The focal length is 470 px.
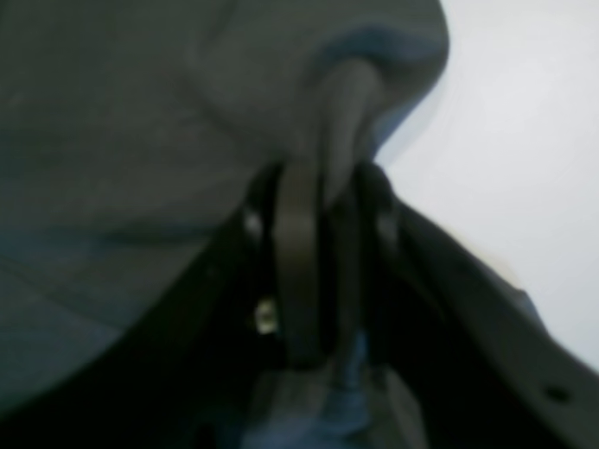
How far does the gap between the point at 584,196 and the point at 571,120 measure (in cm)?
1.6

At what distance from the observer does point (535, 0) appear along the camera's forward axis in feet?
0.32

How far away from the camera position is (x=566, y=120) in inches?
3.85

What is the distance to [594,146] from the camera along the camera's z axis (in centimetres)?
9.7

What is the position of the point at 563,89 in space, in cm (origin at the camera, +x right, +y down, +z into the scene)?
(5.6, -2.9, 9.8)

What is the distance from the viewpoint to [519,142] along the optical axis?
9.8 cm

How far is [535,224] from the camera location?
99 millimetres

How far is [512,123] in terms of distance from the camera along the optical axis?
98mm

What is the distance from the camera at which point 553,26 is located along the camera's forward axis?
3.83 inches

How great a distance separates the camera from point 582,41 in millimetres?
97

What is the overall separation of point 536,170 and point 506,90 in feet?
0.06

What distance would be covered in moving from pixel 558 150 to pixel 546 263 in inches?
0.96

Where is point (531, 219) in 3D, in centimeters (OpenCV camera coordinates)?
(5.0, -0.1, 9.9)

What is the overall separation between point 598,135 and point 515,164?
0.02m

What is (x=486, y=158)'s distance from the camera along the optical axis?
9.8 centimetres

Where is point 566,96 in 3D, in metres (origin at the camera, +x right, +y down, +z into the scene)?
(0.057, -0.027, 0.098)
